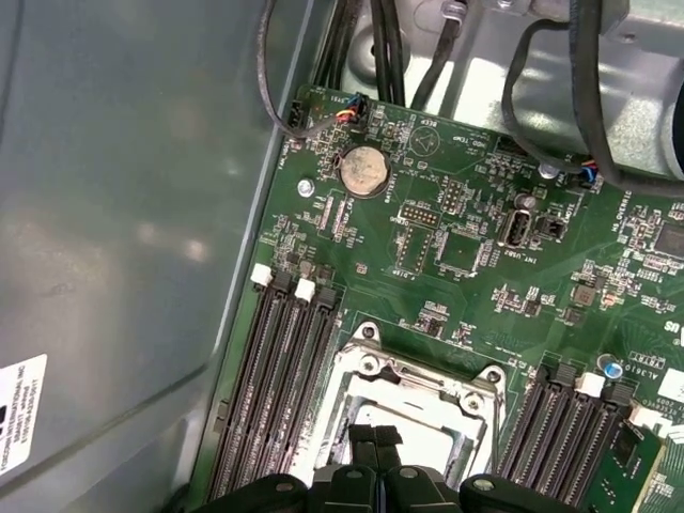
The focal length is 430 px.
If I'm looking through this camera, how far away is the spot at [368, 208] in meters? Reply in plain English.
From the viewpoint of this photo, the spot at [368, 208] is 0.184 meters away.
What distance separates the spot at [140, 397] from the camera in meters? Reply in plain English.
The z-distance from the camera to the spot at [140, 397] is 0.149 meters.
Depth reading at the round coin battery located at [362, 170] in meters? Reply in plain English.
The camera sees the round coin battery located at [362, 170] at a depth of 0.178 meters.
